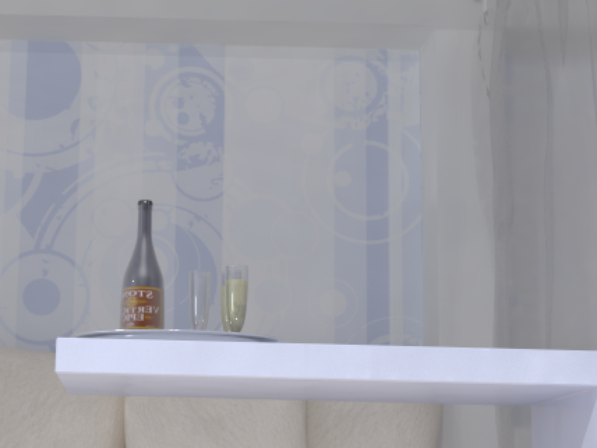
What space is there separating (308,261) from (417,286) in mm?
336

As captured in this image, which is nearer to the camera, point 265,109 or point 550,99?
point 550,99

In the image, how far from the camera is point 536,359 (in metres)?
2.33

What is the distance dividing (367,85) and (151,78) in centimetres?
67

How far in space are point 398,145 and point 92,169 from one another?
943 mm

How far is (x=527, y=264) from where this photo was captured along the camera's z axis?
3.23 m

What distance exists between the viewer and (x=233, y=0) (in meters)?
3.73

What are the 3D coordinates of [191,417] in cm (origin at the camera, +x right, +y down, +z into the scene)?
(-28, 52, 326)

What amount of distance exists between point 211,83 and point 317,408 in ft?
3.62

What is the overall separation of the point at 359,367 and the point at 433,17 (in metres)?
1.77

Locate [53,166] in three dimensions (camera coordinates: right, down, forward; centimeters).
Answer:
(-75, -18, 375)

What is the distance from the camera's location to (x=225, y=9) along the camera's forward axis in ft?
12.2

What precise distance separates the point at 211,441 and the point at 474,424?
783mm

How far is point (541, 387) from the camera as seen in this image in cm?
236

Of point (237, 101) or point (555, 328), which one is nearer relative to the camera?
point (555, 328)

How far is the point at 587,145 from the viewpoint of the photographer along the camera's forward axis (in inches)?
114

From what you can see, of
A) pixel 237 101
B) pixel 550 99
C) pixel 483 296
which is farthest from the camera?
pixel 237 101

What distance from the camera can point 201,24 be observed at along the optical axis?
3.75m

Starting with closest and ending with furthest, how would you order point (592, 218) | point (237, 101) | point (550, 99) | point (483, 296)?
point (592, 218) < point (550, 99) < point (483, 296) < point (237, 101)

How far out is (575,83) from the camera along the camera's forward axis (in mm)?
2955

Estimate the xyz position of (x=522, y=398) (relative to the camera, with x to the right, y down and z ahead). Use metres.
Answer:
(0.45, 0.36, 2.57)

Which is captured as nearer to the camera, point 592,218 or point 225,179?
point 592,218

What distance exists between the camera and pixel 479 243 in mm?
3653
